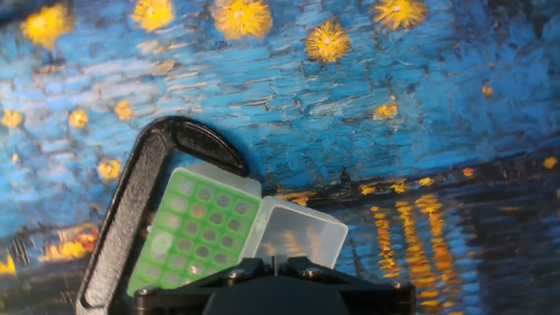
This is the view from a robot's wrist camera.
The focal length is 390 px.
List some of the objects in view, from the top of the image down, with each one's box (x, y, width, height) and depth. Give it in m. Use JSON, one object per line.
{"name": "black metal clamp", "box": [75, 116, 173, 199], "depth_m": 0.474}
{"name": "green plastic pill box", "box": [127, 163, 135, 133], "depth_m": 0.357}

